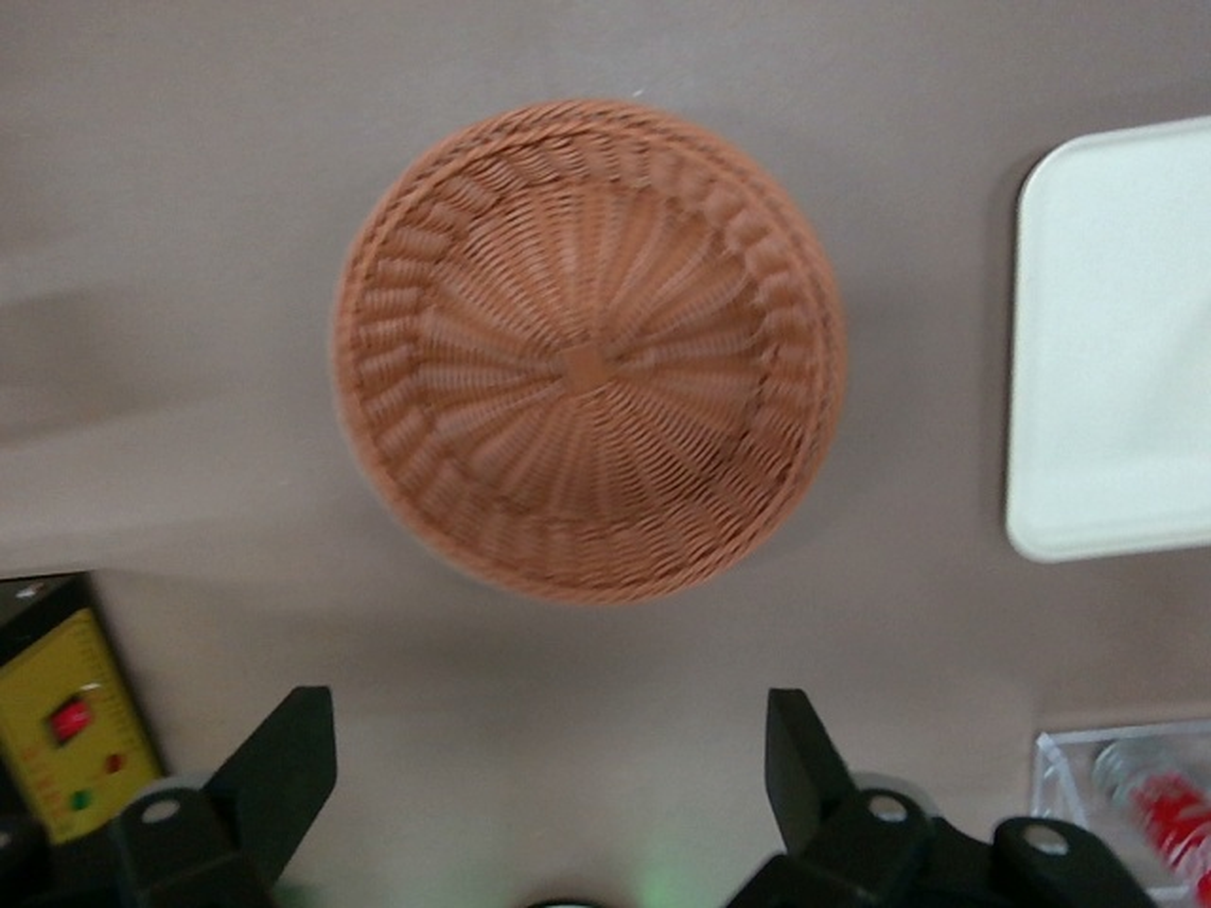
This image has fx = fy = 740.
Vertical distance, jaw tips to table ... 32.7 cm
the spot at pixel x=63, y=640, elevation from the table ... 4.5 cm
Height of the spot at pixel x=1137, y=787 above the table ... 4.6 cm
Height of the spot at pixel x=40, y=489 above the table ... 0.0 cm
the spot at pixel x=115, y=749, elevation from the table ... 4.3 cm
